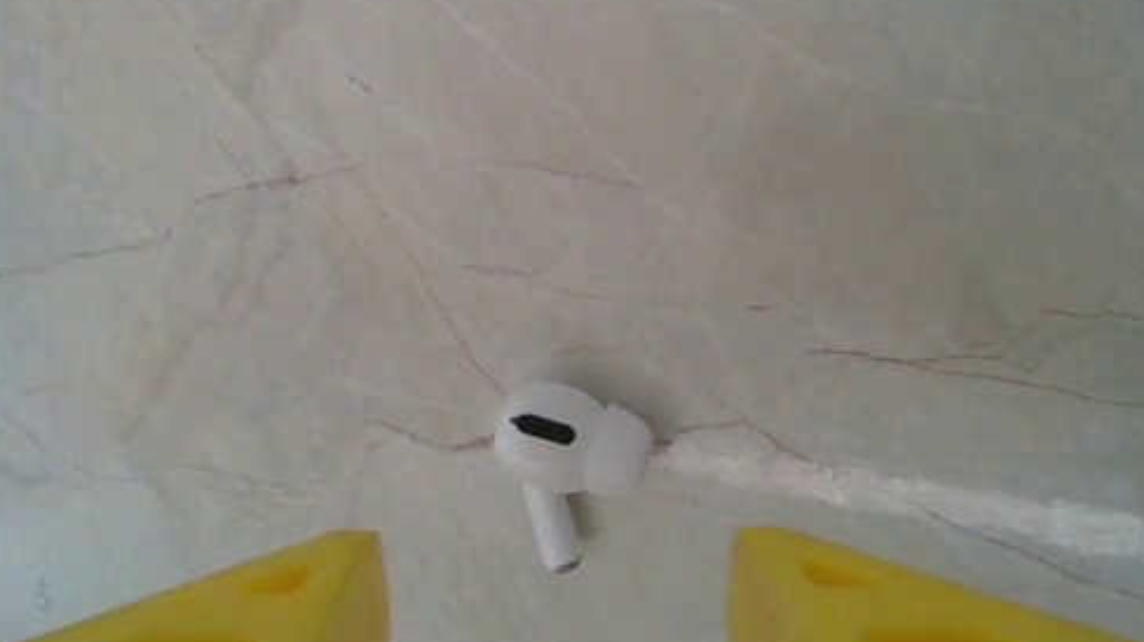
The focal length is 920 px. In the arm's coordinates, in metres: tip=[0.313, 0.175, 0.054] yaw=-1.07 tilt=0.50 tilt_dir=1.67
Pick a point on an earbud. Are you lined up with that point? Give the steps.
Earbud: at (563, 444)
Spot straight below the gripper: (693, 399)
Error right in the image ≈ -0.016 m
Error up in the image ≈ -0.006 m
Image right, in the arm's axes = (cos(yaw), sin(yaw)) = (cos(-1.07), sin(-1.07)) = (0.480, -0.877)
Image up, in the arm's axes = (-sin(yaw), cos(yaw)) = (0.877, 0.480)
Move = error right × image right + error up × image up = -0.016 × (0.480, -0.877) + (-0.006) × (0.877, 0.480) = (-0.013, 0.011) m
Target = tip + move = (0.313, 0.175) + (-0.013, 0.011) = (0.300, 0.186) m
Length of the move = √((-0.013)² + 0.011²) = 0.017 m
Lined up (within 0.02 m)? 0.017 < 0.02, so yes
